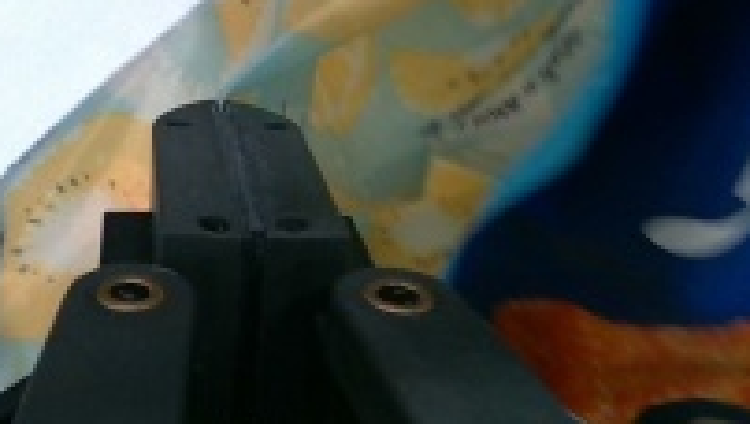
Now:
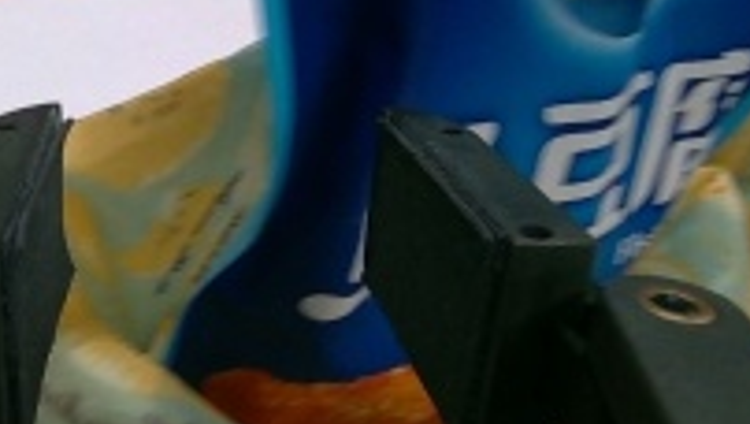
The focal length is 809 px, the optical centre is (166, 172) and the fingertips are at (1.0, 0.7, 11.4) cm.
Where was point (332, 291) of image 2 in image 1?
[697, 214]
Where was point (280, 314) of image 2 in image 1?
[614, 239]
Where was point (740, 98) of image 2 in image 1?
out of view
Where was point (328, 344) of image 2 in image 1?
[686, 282]
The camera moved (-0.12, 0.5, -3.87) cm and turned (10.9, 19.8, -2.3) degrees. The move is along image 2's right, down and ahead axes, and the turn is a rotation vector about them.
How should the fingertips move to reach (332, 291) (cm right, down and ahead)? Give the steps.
Same point in image 1: (697, 214)
Lens distortion: small
With the camera's turn undone = (697, 214) rotated by (-10.9, -19.8, 2.3) degrees = (364, 370)
Shift in y = 370 - 291 = 79 px
Pixels from centre = 370 - 172 = 198 px
Depth = (focal length * move down - pixels from centre * move ahead) / shift = (809 * 0.5 - 198 * (-3.87)) / 79 = (404.5 - (-766.26)) / 79 = 1170.76 / 79 = 14.8 cm
Right of the camera = (x - centre x) * depth / focal length = (332 - 166) * 14.8 / 809 = 3.0 cm
Down from the camera = (y - centre y) * depth / focal length = (291 - 172) * 14.8 / 809 = 2.2 cm
From the fingertips = (right, down, depth) - fingertips = (3.0, 2.2, 14.8) - (1.0, 0.7, 11.4) = (2.0, 1.5, 3.4) cm
Between the fingers? no
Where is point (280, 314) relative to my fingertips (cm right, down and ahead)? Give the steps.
Same point in image 1: (614, 239)
Lens distortion: small
With the camera's turn undone = (614, 239) rotated by (-10.9, -19.8, 2.3) degrees = (299, 394)
Shift in y = 394 - 314 = 80 px
Pixels from centre = 394 - 172 = 222 px
Depth = (focal length * move down - pixels from centre * move ahead) / shift = (809 * 0.5 - 222 * (-3.87)) / 80 = (404.5 - (-859.14)) / 80 = 1263.64 / 80 = 15.8 cm
Right of the camera = (x - centre x) * depth / focal length = (280 - 166) * 15.8 / 809 = 2.2 cm
Down from the camera = (y - centre y) * depth / focal length = (314 - 172) * 15.8 / 809 = 2.8 cm
From the fingertips = (right, down, depth) - fingertips = (2.2, 2.8, 15.8) - (1.0, 0.7, 11.4) = (1.2, 2.1, 4.4) cm
Between the fingers? no
